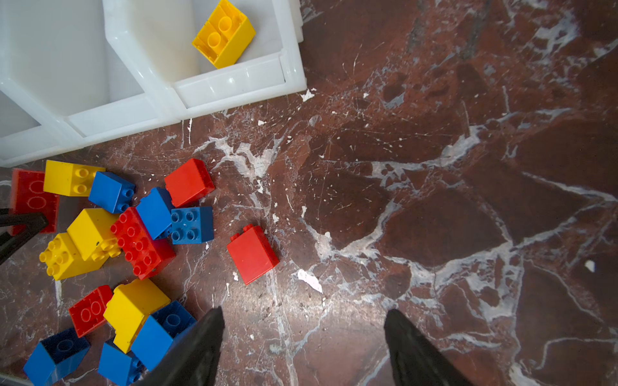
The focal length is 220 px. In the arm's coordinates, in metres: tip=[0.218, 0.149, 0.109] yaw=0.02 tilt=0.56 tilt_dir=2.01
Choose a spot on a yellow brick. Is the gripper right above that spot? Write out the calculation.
Yellow brick: pixel (69, 179)
Spot straight below the gripper: (328, 258)
Offset right in the picture ≈ -0.261 m
Offset up in the picture ≈ 0.072 m
Picture right, in the arm's axes = (cos(yaw), sin(yaw)) = (cos(0.02), sin(0.02)) = (1.000, 0.020)
Picture up, in the arm's axes = (-sin(yaw), cos(yaw)) = (-0.020, 1.000)
Move = offset right · picture right + offset up · picture up = -0.261 · (1.000, 0.020) + 0.072 · (-0.020, 1.000) = (-0.262, 0.067) m
Goal = tip + move = (0.218, 0.149) + (-0.262, 0.067) = (-0.044, 0.216) m
Distance to move = √((-0.262)² + 0.067²) = 0.270 m
Lined up (within 0.02 m)? 0.270 ≥ 0.02, so no
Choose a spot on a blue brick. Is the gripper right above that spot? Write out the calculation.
Blue brick: pixel (164, 327)
Spot straight below the gripper: (328, 258)
Offset right in the picture ≈ -0.153 m
Offset up in the picture ≈ -0.063 m
Picture right, in the arm's axes = (cos(yaw), sin(yaw)) = (cos(0.02), sin(0.02)) = (1.000, 0.020)
Picture up, in the arm's axes = (-sin(yaw), cos(yaw)) = (-0.020, 1.000)
Move = offset right · picture right + offset up · picture up = -0.153 · (1.000, 0.020) + (-0.063) · (-0.020, 1.000) = (-0.152, -0.066) m
Goal = tip + move = (0.218, 0.149) + (-0.152, -0.066) = (0.066, 0.083) m
Distance to move = √((-0.152)² + (-0.066)²) = 0.166 m
Lined up (within 0.02 m)? 0.166 ≥ 0.02, so no
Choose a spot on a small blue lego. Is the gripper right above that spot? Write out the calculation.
Small blue lego: pixel (191, 220)
Spot straight below the gripper: (328, 258)
Offset right in the picture ≈ -0.121 m
Offset up in the picture ≈ 0.032 m
Picture right, in the arm's axes = (cos(yaw), sin(yaw)) = (cos(0.02), sin(0.02)) = (1.000, 0.020)
Picture up, in the arm's axes = (-sin(yaw), cos(yaw)) = (-0.020, 1.000)
Move = offset right · picture right + offset up · picture up = -0.121 · (1.000, 0.020) + 0.032 · (-0.020, 1.000) = (-0.122, 0.030) m
Goal = tip + move = (0.218, 0.149) + (-0.122, 0.030) = (0.096, 0.179) m
Distance to move = √((-0.122)² + 0.030²) = 0.126 m
Lined up (within 0.02 m)? 0.126 ≥ 0.02, so no
